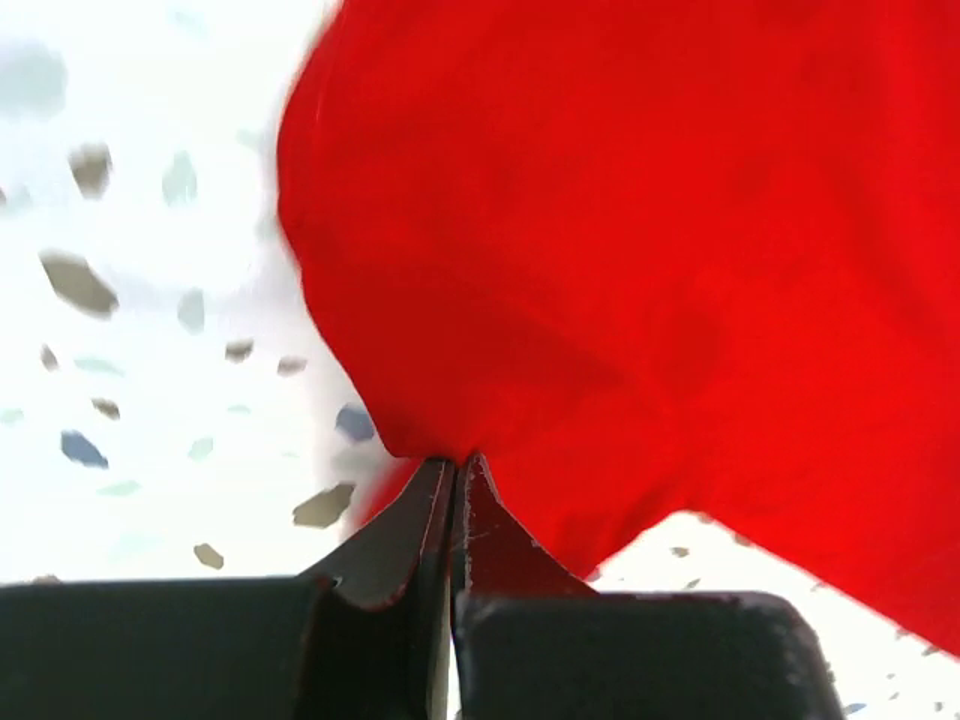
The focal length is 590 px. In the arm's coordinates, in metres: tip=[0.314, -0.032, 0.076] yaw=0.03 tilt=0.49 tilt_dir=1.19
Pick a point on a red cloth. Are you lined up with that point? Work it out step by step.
Red cloth: pixel (627, 248)
Where the gripper would land: (427, 369)
Gap right in the image ≈ 0.069 m
Gap up in the image ≈ 0.040 m
Image right, in the arm's axes = (cos(yaw), sin(yaw)) = (cos(0.03), sin(0.03)) = (1.000, 0.030)
Image up, in the arm's axes = (-sin(yaw), cos(yaw)) = (-0.030, 1.000)
Move = gap right × image right + gap up × image up = 0.069 × (1.000, 0.030) + 0.040 × (-0.030, 1.000) = (0.068, 0.042) m
New position = tip + move = (0.314, -0.032) + (0.068, 0.042) = (0.382, 0.010) m
Distance to move = √(0.068² + 0.042²) = 0.080 m
Lined up (within 0.02 m)? 0.080 ≥ 0.02, so no
